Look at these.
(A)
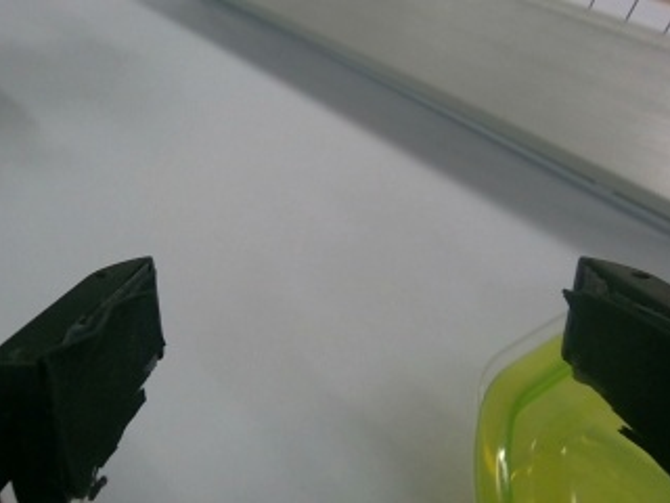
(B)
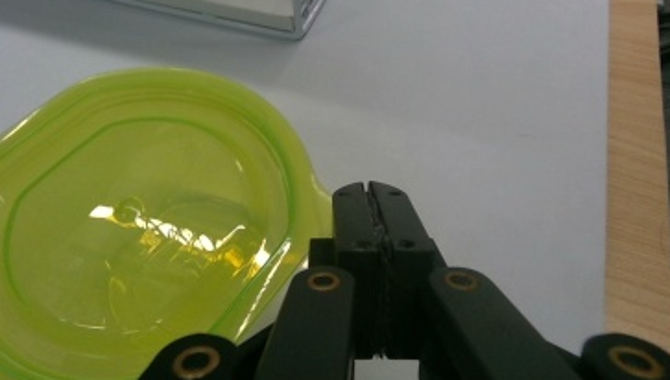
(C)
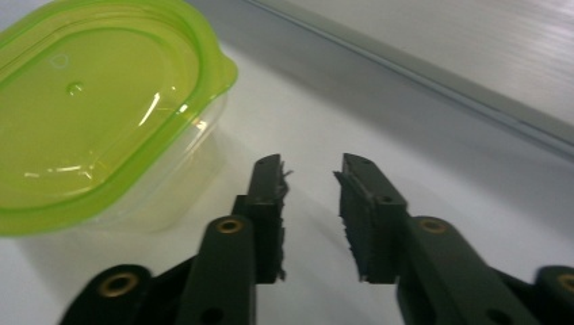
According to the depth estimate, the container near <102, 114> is 15.7 centimeters from the camera.
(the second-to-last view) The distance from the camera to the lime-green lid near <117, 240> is 15.6 centimeters.
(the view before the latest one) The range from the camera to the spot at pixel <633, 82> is 22.4 centimeters.
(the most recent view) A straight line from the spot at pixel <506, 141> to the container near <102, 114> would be 20.8 centimeters long.
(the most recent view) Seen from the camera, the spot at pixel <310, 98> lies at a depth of 16.7 centimeters.
